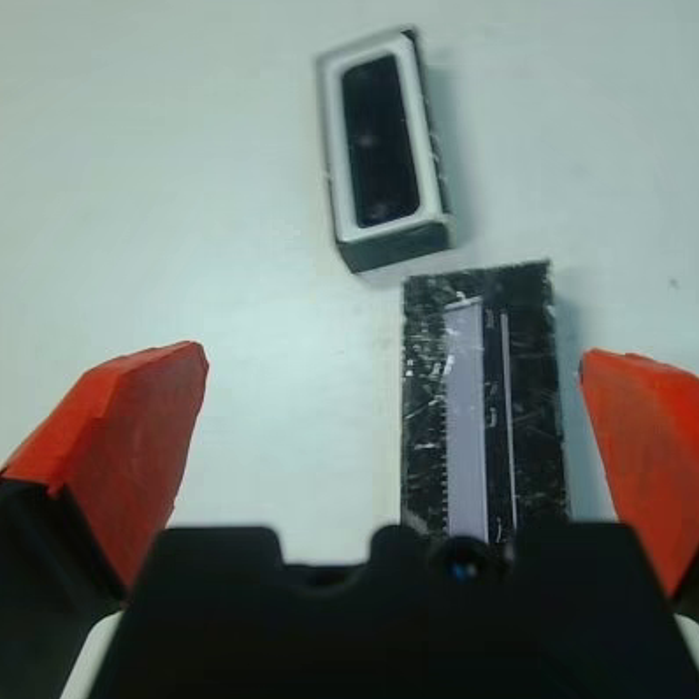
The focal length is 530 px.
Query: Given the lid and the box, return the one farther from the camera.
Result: The farther one is the box.
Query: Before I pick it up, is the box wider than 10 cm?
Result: no
